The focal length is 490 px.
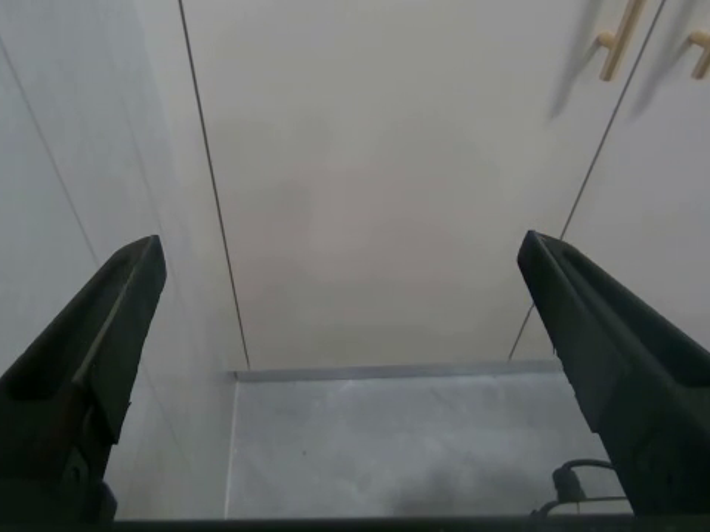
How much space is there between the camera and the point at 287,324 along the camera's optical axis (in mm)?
669

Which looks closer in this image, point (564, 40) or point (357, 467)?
point (564, 40)

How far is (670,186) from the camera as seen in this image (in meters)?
0.52

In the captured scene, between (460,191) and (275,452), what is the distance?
484 mm

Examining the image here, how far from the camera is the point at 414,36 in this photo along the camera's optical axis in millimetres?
407

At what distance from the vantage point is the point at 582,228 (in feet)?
1.85

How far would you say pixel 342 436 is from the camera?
0.76 m

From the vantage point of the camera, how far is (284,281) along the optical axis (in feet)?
1.99

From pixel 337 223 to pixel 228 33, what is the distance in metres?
0.23

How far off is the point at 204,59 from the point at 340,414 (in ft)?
1.88

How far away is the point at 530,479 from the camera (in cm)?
74.2

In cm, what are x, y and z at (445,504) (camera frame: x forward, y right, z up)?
(71.1, 13.1, -34.8)

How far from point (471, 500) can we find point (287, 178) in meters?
0.54

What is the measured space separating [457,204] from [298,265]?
19.9 cm

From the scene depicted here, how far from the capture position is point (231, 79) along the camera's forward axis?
421mm

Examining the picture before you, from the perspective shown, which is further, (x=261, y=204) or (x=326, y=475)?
(x=326, y=475)

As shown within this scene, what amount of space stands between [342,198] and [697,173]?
35.5 cm

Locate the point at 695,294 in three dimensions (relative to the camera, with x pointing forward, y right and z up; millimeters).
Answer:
(645, 426, -37)

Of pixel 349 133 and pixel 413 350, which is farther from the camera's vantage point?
pixel 413 350

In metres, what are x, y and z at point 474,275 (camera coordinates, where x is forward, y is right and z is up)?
(0.623, 0.147, -0.012)

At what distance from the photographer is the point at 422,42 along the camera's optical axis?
0.41 metres
